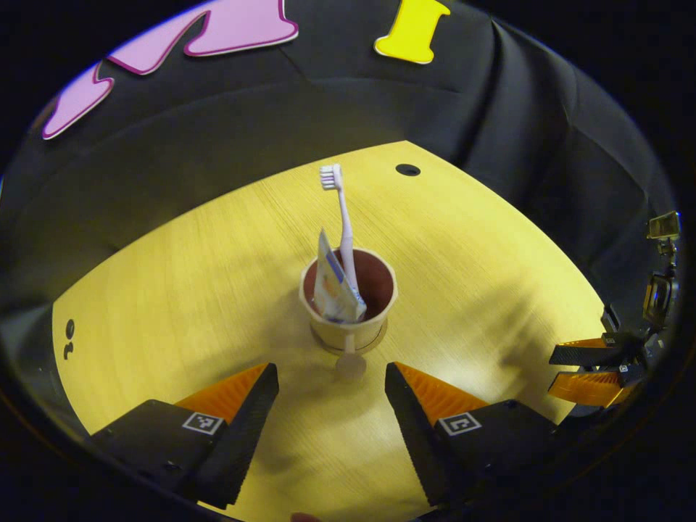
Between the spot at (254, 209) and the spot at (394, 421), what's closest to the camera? the spot at (394, 421)
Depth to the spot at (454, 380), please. 207 millimeters
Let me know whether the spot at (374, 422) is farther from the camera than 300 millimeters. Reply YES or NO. NO
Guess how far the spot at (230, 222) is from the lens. 335 millimeters
